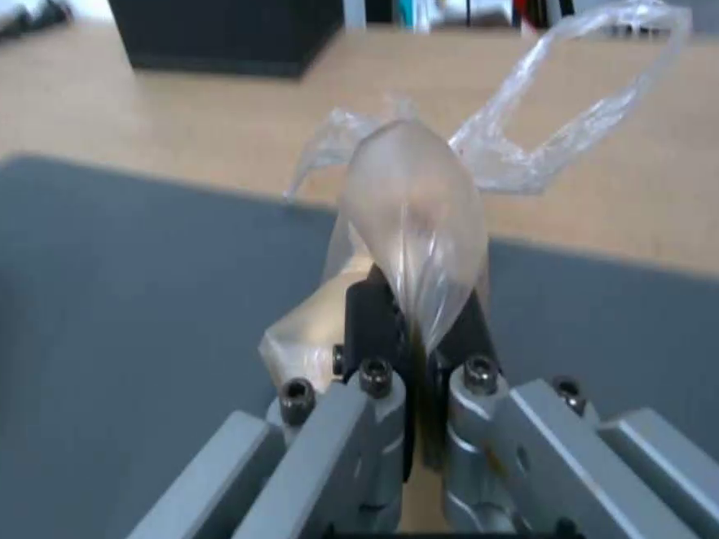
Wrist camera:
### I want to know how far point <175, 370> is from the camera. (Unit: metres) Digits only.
0.175

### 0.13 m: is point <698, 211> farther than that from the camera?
yes

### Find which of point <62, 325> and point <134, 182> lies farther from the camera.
point <134, 182>

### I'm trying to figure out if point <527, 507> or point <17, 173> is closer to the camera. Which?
point <527, 507>

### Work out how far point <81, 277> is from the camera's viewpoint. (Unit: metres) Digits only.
0.218

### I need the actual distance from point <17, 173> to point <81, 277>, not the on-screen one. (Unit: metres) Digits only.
0.137

